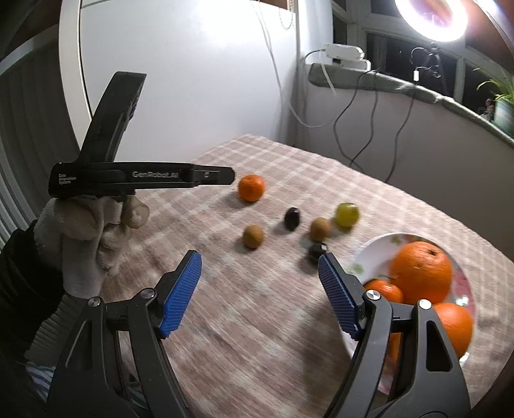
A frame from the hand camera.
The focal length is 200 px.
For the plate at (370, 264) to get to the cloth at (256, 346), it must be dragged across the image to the left.
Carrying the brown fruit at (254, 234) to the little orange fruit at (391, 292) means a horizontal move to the right in the frame.
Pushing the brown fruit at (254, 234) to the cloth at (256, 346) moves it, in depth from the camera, closer
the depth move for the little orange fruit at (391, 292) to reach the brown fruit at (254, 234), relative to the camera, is farther
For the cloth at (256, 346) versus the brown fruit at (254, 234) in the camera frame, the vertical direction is down.
